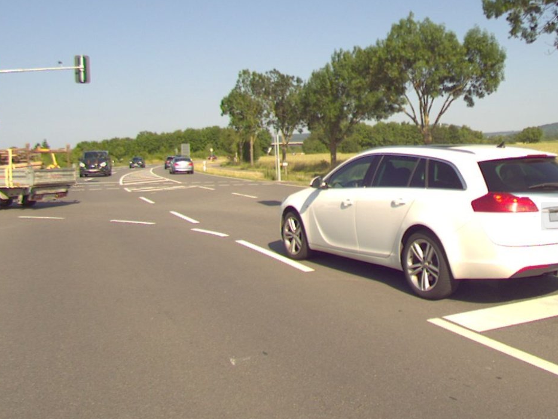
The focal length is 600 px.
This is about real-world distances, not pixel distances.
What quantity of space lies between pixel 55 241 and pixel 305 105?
40538mm

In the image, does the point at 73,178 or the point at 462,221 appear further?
the point at 73,178

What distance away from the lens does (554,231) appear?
177 inches

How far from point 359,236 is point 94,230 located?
7191mm

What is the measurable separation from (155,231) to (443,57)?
23.2 m

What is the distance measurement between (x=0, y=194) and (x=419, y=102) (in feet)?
75.5

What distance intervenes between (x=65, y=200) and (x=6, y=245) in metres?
7.12

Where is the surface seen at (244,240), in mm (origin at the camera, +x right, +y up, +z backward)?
(-533, -496, -10260)

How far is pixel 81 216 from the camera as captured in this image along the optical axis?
15.4 meters

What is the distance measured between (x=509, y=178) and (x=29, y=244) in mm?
8480

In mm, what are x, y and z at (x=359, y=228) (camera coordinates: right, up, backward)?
(900, -207, -6596)

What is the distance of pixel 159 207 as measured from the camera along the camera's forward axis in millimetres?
17914

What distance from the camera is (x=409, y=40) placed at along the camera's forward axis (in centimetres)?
3442

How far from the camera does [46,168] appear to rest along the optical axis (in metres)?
16.7

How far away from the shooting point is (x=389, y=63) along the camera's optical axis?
32.2 metres

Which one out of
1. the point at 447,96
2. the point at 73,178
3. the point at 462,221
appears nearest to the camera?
the point at 462,221

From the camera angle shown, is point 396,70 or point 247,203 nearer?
point 247,203

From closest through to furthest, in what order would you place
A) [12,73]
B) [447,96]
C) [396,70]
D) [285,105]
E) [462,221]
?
[462,221] → [12,73] → [396,70] → [447,96] → [285,105]

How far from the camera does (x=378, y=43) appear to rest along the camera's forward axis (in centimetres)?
3183

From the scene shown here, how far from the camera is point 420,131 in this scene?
34051 mm

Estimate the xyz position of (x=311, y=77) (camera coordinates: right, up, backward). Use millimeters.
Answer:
(2475, 9486, -43856)

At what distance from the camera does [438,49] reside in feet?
109

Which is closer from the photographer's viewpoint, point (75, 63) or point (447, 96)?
point (75, 63)
